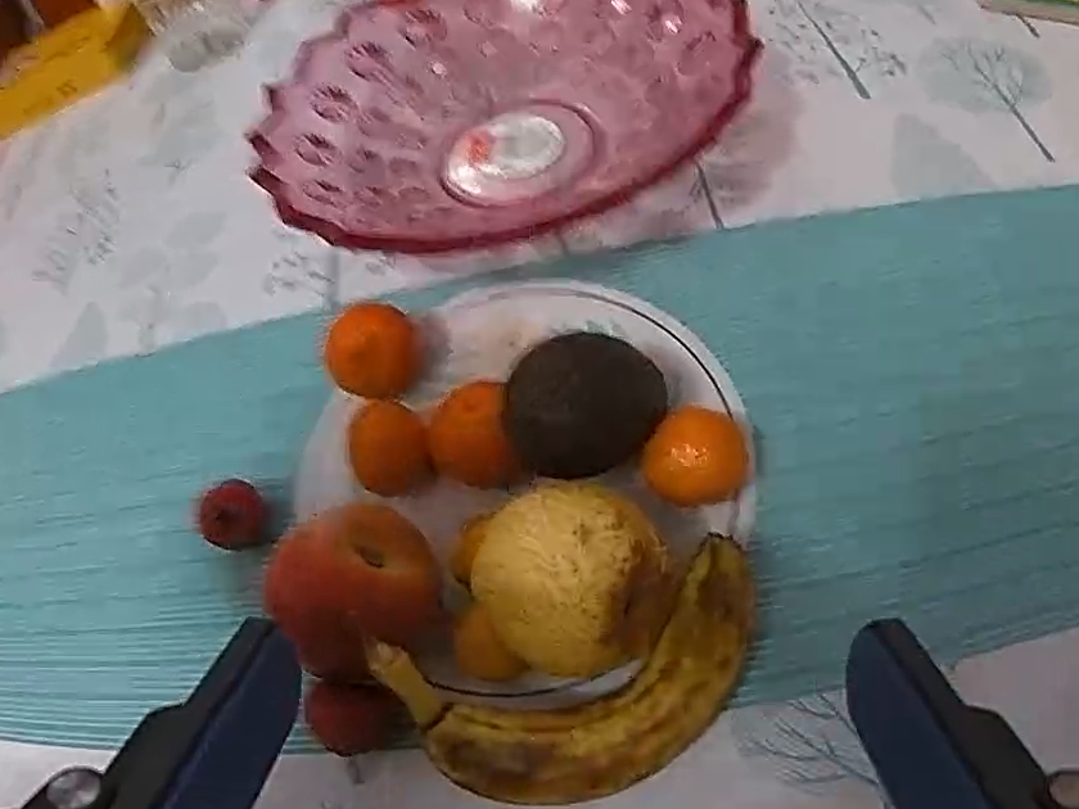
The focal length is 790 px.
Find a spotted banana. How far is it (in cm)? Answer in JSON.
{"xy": [610, 730], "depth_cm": 24.9}
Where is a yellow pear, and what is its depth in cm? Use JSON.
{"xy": [565, 582], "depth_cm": 23.9}
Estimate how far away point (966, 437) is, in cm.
30.9
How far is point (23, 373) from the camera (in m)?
0.430
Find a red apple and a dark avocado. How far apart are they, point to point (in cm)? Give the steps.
Red apple: at (350, 569), depth: about 26.5 cm
Dark avocado: at (585, 405), depth: about 27.8 cm
Difference in the image plane: about 10.1 cm
Depth difference = 27.8 - 26.5 = 1.3 cm
Distance = sqrt(difference in the image plane^2 + depth difference^2) = sqrt(10.1^2 + 1.3^2) = 10.2 cm
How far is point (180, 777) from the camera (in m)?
0.077
